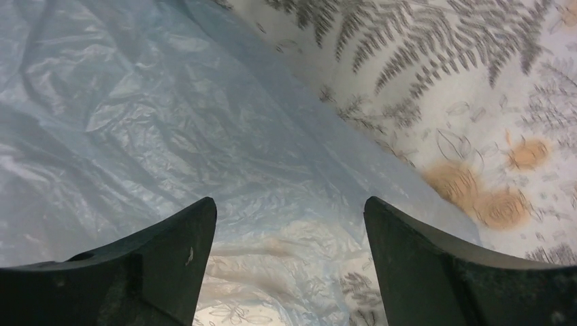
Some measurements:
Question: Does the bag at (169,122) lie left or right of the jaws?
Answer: left

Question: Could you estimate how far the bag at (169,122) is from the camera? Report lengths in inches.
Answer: 7.5 in

